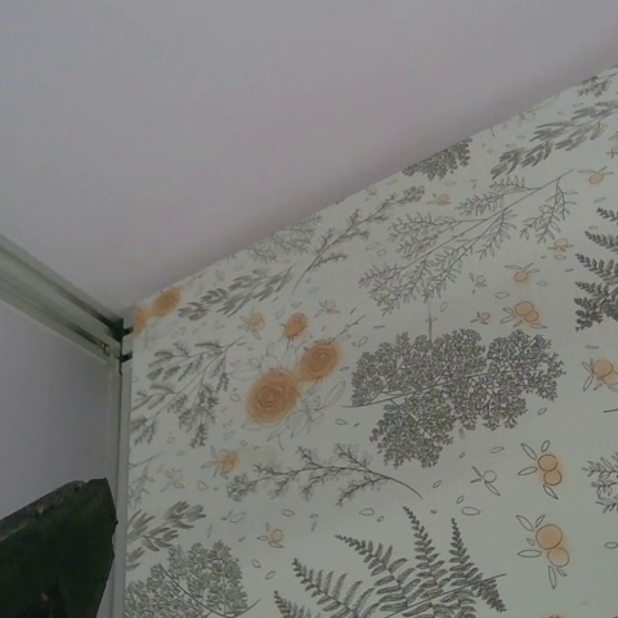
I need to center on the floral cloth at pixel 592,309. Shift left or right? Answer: Right
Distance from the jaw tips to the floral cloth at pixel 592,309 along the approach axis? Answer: Approximately 0.225 m
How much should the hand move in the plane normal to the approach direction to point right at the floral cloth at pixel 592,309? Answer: 0.131 m to the right, 0.067 m down
